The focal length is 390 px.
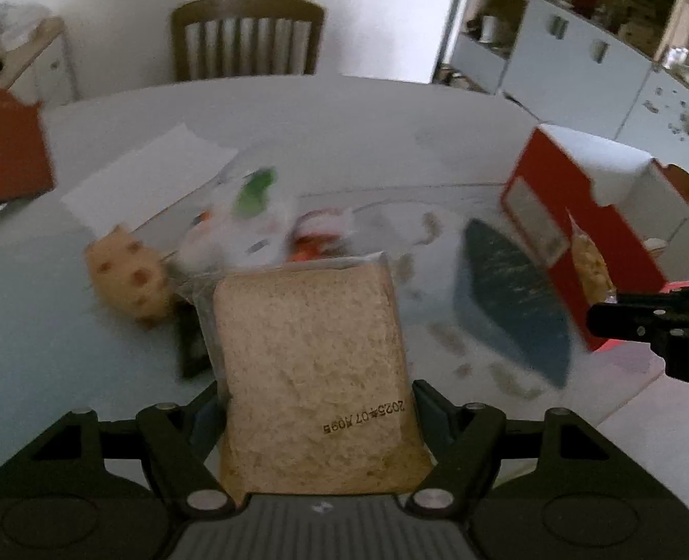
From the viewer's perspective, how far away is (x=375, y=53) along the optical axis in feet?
3.947

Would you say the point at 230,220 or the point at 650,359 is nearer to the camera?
the point at 230,220

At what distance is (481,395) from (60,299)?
1.092 feet

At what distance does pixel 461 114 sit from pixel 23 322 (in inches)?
24.69

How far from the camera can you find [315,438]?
0.130 metres

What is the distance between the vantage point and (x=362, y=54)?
3.906 ft

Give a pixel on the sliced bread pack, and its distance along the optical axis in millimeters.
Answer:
(314, 378), 143 millimeters

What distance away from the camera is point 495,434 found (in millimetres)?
85

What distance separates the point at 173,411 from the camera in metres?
0.101

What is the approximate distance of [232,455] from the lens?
0.405 feet

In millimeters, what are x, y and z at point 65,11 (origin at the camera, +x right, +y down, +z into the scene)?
(-778, -789, 679)

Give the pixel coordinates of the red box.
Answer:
(577, 218)

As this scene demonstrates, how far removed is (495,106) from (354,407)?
0.666 meters

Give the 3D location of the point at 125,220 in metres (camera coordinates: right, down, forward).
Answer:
(-0.197, -0.056, 0.308)

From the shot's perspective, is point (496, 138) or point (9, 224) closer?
point (9, 224)

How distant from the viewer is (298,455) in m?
0.125

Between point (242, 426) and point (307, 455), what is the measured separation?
1.02 inches

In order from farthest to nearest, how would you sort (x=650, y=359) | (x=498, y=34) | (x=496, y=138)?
(x=498, y=34)
(x=496, y=138)
(x=650, y=359)

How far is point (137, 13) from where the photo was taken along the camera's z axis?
80.5cm
